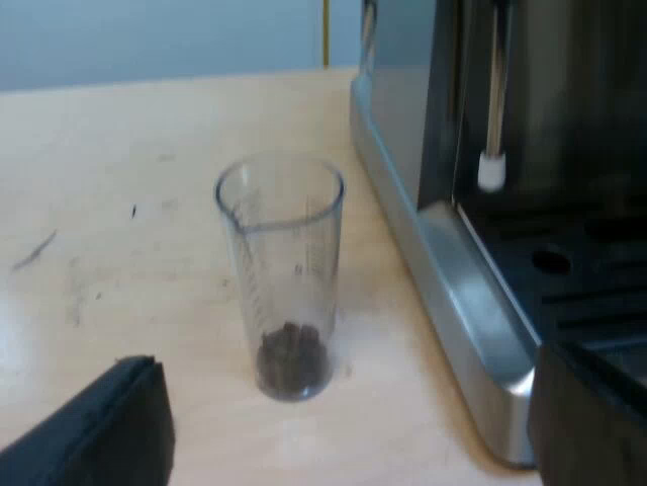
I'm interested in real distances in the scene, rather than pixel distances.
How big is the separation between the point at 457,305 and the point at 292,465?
0.105 meters

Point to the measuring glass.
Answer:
(280, 268)

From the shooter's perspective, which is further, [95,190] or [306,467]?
[95,190]

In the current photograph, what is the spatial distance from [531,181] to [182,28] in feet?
2.675

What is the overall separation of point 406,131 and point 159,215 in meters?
0.183

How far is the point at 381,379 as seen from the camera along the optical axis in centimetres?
31.5

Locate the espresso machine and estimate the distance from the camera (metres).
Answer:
(446,253), 0.309 metres

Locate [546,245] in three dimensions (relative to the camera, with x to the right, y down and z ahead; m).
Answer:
(0.107, -0.006, 0.307)

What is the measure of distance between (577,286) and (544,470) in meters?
0.188

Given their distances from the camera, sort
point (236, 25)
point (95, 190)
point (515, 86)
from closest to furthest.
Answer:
point (515, 86), point (95, 190), point (236, 25)

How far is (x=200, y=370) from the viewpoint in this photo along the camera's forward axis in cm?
32.0

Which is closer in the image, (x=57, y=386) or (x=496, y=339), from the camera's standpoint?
(x=496, y=339)

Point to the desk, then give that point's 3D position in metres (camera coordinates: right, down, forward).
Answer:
(121, 203), at (-0.147, -0.039, 0.432)

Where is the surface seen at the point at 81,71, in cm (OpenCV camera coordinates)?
(-40.5, -30.3, 100.2)

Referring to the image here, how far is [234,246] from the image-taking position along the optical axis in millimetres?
240

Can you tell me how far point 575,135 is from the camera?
326 millimetres

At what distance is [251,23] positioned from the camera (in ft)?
3.334

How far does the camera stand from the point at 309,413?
0.983ft

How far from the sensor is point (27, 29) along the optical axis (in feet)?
3.108

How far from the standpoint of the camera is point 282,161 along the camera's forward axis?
0.267 metres
